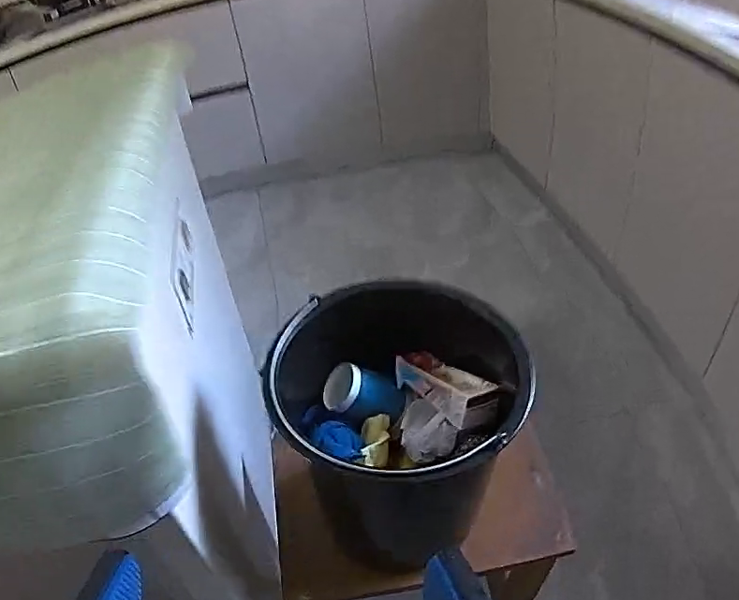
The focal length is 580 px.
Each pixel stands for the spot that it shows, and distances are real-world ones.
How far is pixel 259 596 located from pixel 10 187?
1.777ft

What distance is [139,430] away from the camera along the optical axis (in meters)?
0.301

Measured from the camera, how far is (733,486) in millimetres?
1048

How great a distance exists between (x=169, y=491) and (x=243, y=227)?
1606 mm

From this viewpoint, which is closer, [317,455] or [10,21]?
[317,455]

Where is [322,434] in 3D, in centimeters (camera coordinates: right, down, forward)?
(-4.6, 13.3, 55.7)

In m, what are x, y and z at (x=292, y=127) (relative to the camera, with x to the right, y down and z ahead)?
(-0.250, -0.611, 1.952)

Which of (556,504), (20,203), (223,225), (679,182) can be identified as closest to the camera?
(20,203)

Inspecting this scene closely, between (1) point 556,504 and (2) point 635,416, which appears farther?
(2) point 635,416

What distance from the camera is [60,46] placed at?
1511 millimetres

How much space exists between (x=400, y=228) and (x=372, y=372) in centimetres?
122.4

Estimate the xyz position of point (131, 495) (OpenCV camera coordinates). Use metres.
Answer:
(-0.151, 0.123, 0.330)

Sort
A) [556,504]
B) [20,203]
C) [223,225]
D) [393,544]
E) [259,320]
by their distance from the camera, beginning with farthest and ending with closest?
1. [223,225]
2. [259,320]
3. [556,504]
4. [393,544]
5. [20,203]

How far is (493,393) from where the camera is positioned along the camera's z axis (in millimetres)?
549

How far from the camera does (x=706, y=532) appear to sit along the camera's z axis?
38.44 inches

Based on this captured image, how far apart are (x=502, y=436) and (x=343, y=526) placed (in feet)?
0.730

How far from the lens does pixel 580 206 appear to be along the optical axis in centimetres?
158.4

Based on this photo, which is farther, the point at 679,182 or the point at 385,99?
the point at 385,99

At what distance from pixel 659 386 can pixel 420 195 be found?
1.016 meters

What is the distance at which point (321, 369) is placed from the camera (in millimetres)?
583

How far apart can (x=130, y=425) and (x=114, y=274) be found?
87 millimetres

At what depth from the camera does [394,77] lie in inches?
74.15

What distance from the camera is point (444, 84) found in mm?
1932
